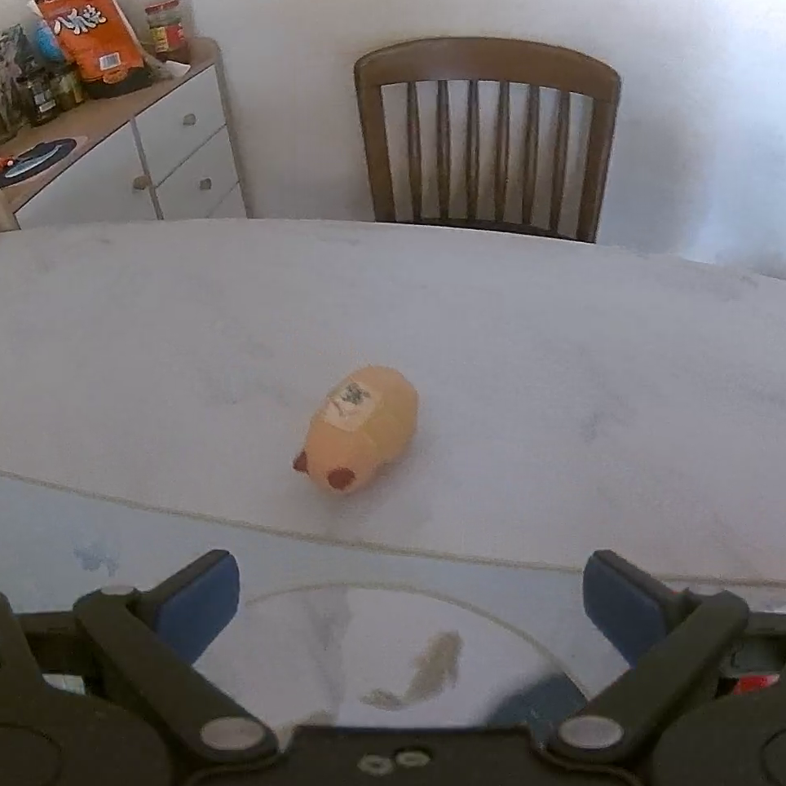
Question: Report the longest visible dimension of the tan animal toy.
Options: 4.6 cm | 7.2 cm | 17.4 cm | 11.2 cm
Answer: 7.2 cm

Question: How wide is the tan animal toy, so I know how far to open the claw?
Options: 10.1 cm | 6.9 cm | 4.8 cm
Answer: 4.8 cm

